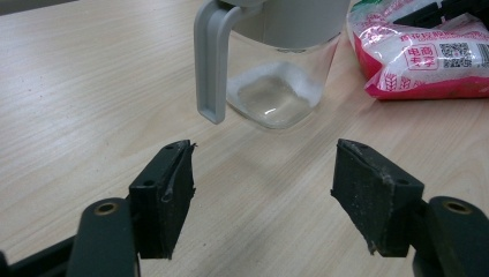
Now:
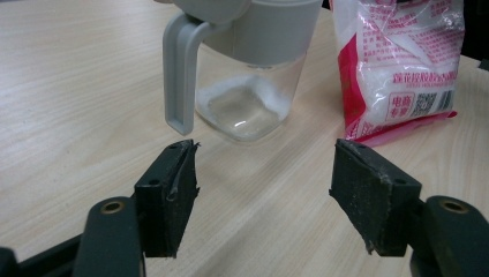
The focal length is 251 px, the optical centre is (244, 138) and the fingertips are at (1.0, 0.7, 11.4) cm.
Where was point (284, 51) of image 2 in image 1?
[316, 32]
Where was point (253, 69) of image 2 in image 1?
[284, 54]
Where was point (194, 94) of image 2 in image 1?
[225, 82]
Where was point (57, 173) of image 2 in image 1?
[99, 164]
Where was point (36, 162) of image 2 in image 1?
[80, 153]
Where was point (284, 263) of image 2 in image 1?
[322, 251]
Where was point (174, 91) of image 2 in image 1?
[206, 80]
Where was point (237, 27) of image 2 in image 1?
[267, 9]
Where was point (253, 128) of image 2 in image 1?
[284, 116]
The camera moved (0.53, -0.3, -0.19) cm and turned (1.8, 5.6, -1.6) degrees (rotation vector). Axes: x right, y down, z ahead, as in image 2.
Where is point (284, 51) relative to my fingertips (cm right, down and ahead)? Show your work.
Same point in image 1: (316, 32)
Lens distortion: small
Corrected for the turn = (316, 32) rotated by (-1.8, -5.6, 1.6) degrees = (292, 45)
Parallax in x = 292 - 284 = 8 px, too small to triangulate
Depth: about 15.5 cm
Right of the camera = (x - centre x) * depth / focal length = (284 - 244) * 15.5 / 251 = 2.5 cm
Down from the camera = (y - centre y) * depth / focal length = (51 - 138) * 15.5 / 251 = -5.4 cm
Offset = (right, down, depth) - fingertips = (2.5, -5.4, 15.5) - (1.0, 0.7, 11.4) = (1.5, -6.1, 4.1) cm
Between the fingers? no
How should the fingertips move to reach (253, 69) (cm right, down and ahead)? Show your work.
Same point in image 1: (284, 54)
Lens distortion: small
Corrected for the turn = (284, 54) rotated by (-1.8, -5.6, 1.6) degrees = (261, 64)
Parallax in x = 261 - 253 = 8 px, too small to triangulate
Depth: about 16.3 cm
Right of the camera = (x - centre x) * depth / focal length = (253 - 244) * 16.3 / 251 = 0.6 cm
Down from the camera = (y - centre y) * depth / focal length = (69 - 138) * 16.3 / 251 = -4.5 cm
Offset = (right, down, depth) - fingertips = (0.6, -4.5, 16.3) - (1.0, 0.7, 11.4) = (-0.4, -5.2, 4.9) cm
Between the fingers? no
